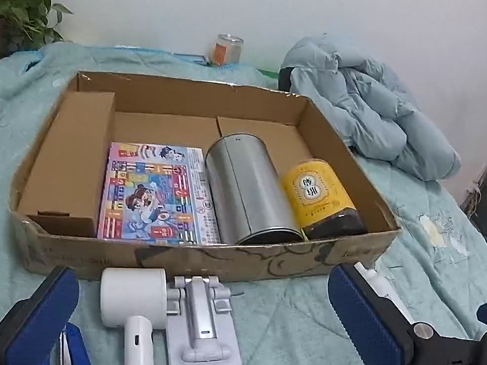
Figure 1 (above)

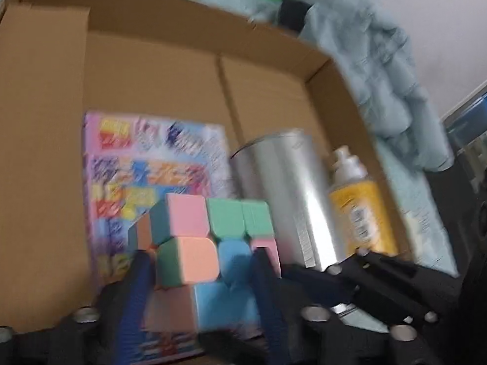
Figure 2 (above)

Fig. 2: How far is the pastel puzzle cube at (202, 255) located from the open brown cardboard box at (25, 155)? It comes to 12.9 centimetres.
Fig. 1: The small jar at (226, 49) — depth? Roughly 88.7 centimetres from the viewpoint.
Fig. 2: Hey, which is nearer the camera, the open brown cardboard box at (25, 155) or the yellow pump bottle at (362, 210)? The closer one is the open brown cardboard box.
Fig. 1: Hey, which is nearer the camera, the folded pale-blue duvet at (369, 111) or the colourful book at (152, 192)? The colourful book is in front.
